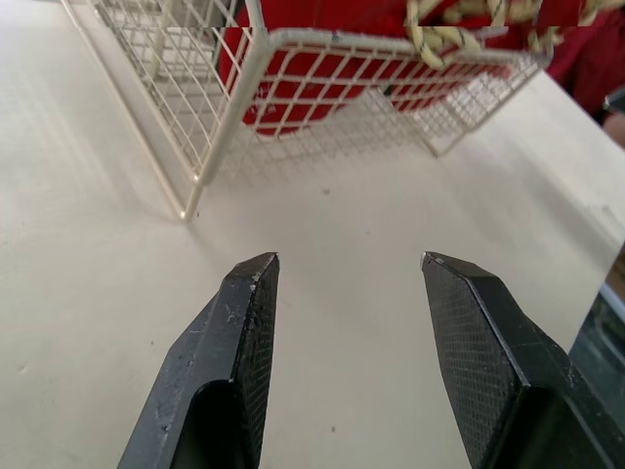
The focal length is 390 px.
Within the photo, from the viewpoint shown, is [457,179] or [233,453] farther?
[457,179]

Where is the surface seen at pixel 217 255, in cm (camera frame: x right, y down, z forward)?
(-4.4, 1.0, 17.4)

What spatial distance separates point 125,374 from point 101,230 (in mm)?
59

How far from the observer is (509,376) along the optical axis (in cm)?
5.9

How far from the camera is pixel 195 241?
17.3cm

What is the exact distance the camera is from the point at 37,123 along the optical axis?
167 millimetres

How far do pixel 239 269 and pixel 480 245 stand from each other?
236 millimetres

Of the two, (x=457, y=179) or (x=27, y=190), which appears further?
(x=457, y=179)

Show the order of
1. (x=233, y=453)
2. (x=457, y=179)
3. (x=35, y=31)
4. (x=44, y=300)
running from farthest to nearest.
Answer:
(x=457, y=179), (x=35, y=31), (x=44, y=300), (x=233, y=453)

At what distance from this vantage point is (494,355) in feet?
0.205

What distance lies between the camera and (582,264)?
33.0 cm

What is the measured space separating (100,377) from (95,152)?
0.328 ft

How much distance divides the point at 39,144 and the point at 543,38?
291 millimetres

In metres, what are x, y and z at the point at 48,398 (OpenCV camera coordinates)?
(-0.083, 0.051, 0.119)

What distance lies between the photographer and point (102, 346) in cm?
13.3

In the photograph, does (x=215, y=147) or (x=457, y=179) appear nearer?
(x=215, y=147)

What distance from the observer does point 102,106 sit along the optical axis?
0.616 feet

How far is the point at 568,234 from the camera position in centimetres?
34.8

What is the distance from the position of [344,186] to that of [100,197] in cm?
13.6

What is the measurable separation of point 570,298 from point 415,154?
16.1cm

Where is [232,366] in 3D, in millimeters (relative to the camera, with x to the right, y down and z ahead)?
(-13, 20, 59)

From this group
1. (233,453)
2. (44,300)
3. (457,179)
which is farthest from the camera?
(457,179)

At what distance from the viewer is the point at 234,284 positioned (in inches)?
2.91
